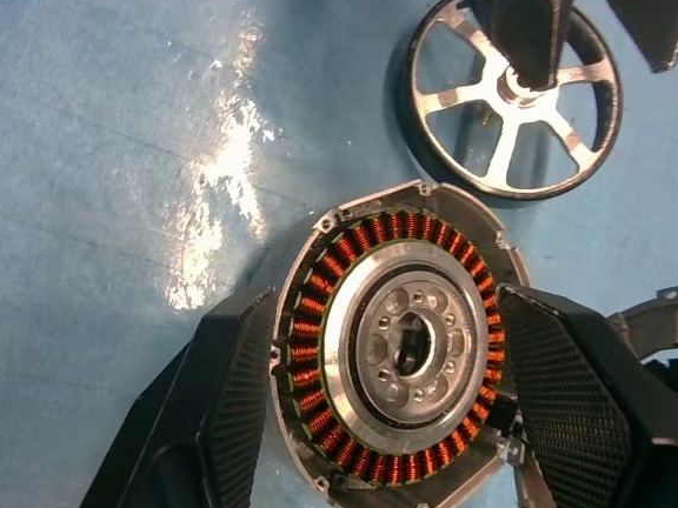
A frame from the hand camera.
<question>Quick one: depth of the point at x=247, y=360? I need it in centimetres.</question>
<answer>~8 centimetres</answer>
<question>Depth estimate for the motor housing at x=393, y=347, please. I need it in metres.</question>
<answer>~0.14 metres</answer>
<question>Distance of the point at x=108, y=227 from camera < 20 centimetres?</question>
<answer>yes</answer>
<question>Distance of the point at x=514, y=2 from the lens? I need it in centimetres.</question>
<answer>~10 centimetres</answer>
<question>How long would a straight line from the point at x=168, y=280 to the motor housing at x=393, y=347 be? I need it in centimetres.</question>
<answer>~7 centimetres</answer>
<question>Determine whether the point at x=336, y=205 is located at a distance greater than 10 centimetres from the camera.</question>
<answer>yes</answer>
